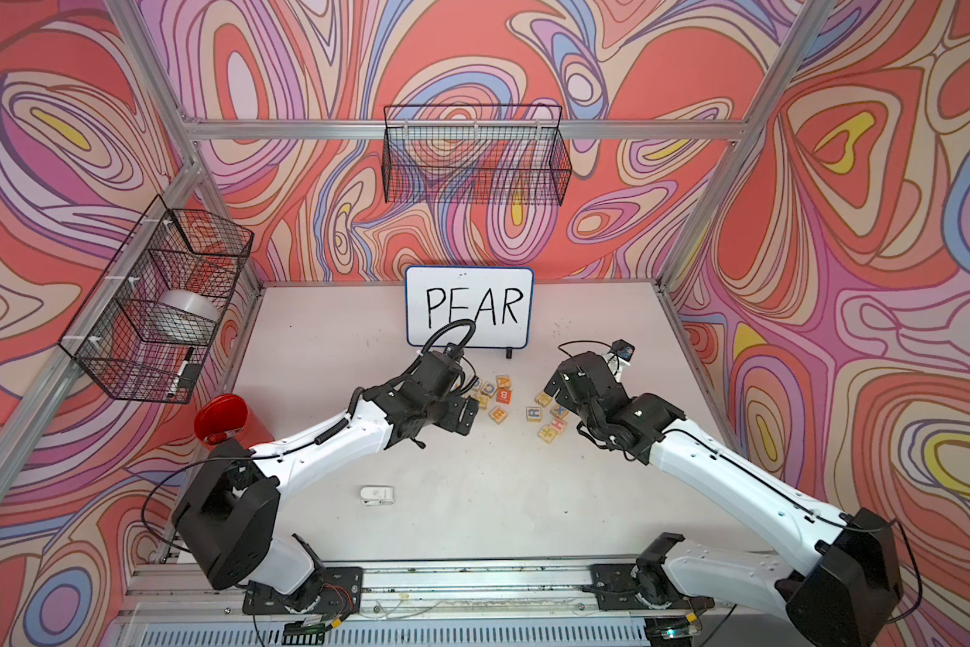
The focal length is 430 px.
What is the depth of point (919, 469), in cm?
60.0
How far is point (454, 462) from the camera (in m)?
0.897
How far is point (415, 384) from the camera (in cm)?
65.2
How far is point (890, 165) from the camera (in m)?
0.637
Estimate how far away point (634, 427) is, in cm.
54.7
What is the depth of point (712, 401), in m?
1.041
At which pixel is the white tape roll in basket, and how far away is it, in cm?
(196, 317), 71.4 cm
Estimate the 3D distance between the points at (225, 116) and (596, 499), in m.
1.095
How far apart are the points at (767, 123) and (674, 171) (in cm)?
18.4
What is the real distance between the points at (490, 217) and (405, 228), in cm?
22.3
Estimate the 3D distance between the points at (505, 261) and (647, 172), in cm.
41.0
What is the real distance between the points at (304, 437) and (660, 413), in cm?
45.2
